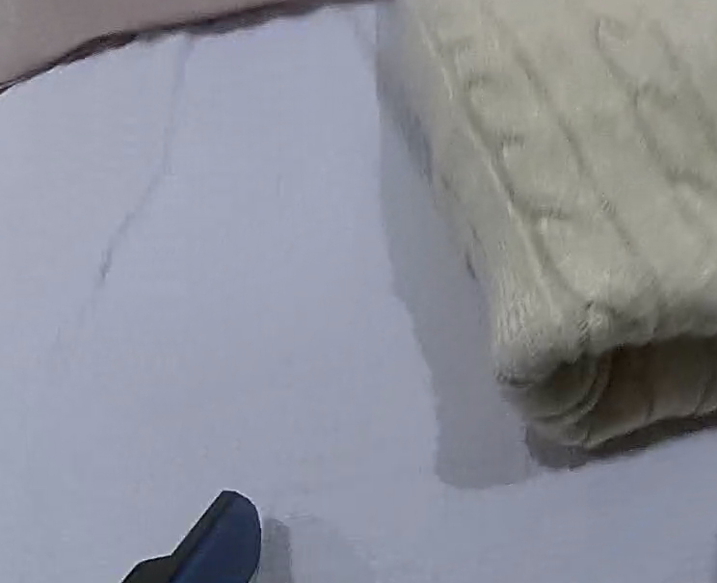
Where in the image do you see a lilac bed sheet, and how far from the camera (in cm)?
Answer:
(75, 370), 14.6 centimetres
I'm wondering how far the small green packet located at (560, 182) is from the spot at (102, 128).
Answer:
I'd need a view that shows the small green packet, and this one doesn't.
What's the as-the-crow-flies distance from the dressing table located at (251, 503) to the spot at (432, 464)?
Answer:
This image doesn't seem to have a dressing table in it.
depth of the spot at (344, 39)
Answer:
Around 23.4 centimetres.
